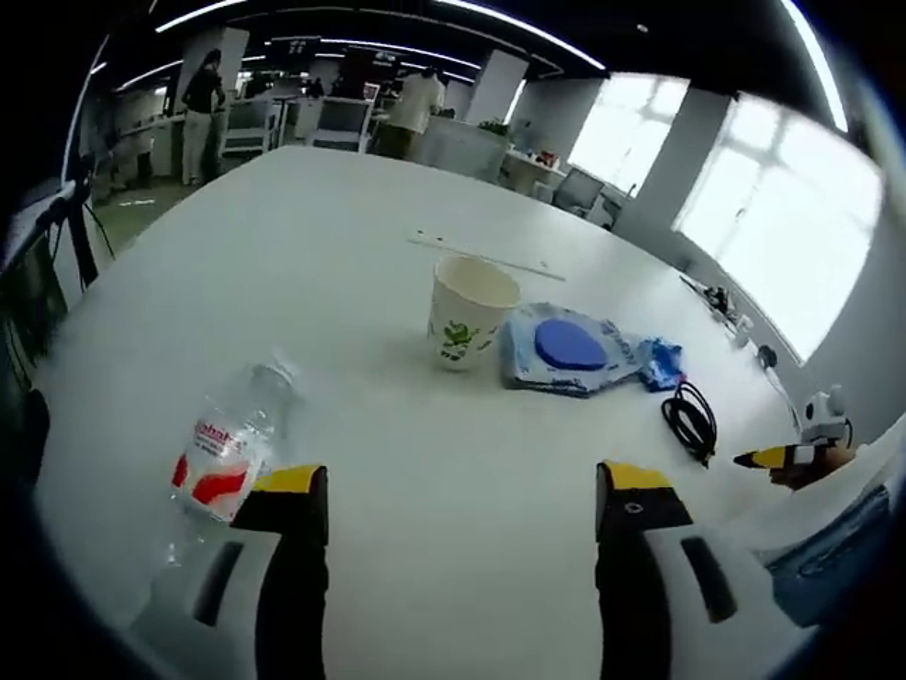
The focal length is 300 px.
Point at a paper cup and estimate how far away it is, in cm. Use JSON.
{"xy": [463, 336], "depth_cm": 23.4}
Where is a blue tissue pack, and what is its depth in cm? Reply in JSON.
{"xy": [524, 369], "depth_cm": 28.3}
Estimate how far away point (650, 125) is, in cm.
225.4
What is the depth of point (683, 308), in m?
0.733
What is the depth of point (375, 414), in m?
0.209
